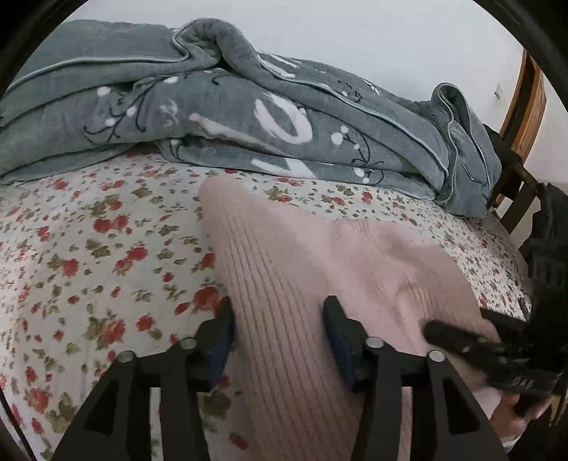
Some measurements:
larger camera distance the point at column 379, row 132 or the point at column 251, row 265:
the point at column 379, row 132
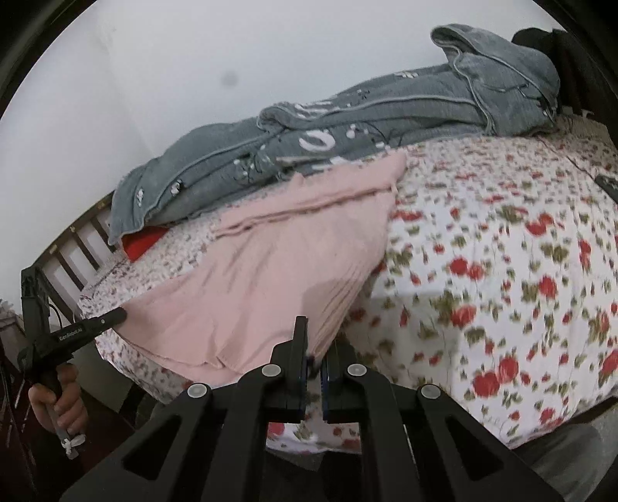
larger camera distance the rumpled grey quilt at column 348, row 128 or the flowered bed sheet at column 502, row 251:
the rumpled grey quilt
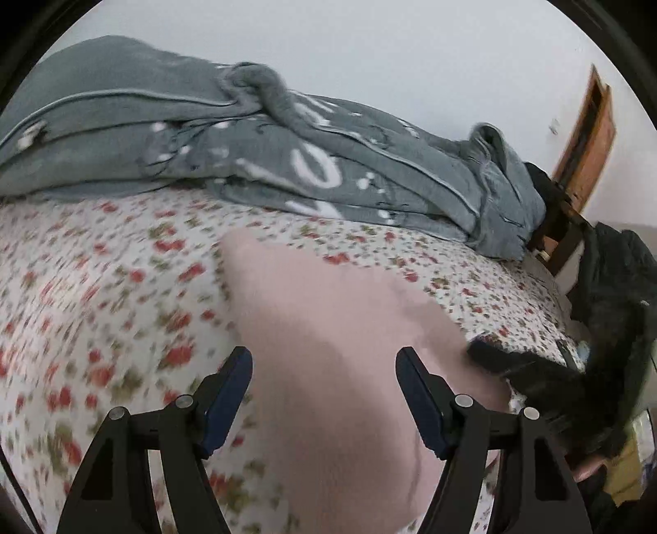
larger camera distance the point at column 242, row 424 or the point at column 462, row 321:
the point at column 462, row 321
